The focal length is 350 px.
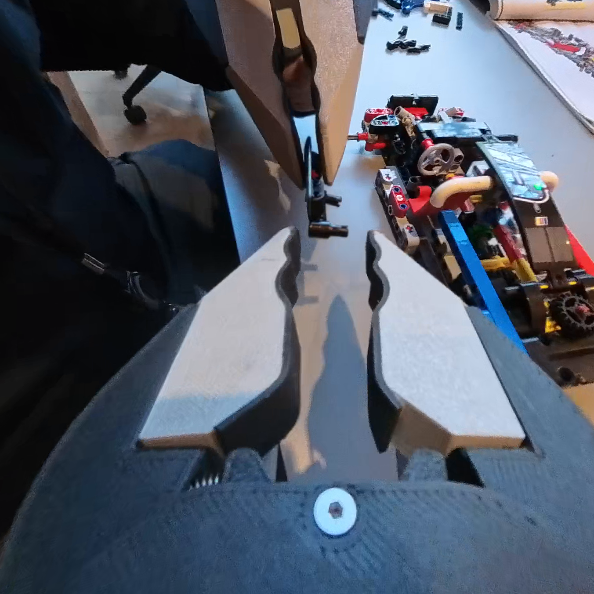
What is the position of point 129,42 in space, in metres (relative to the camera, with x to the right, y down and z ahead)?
(-0.136, -0.212, 0.292)

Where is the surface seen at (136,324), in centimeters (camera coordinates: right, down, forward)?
(-10.9, 1.7, 26.3)

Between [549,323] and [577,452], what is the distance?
117 mm

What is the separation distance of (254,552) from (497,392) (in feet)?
0.170

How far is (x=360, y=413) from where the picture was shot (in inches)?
7.16

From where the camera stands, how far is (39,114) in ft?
0.675

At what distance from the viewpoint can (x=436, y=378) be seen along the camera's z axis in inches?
2.89

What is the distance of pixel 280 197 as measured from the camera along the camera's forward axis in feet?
0.837

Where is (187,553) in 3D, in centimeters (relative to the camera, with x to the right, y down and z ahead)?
(-1.4, 3.3, 5.0)

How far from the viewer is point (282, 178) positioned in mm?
265

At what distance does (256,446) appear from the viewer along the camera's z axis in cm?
7.4

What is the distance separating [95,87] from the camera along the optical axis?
4.830 ft

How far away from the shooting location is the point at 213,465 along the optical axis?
0.068 m

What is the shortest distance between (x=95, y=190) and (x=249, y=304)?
21.1cm

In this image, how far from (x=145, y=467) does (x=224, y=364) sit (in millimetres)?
23

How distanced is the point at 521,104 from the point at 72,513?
0.444 metres

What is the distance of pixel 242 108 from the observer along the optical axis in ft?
1.015
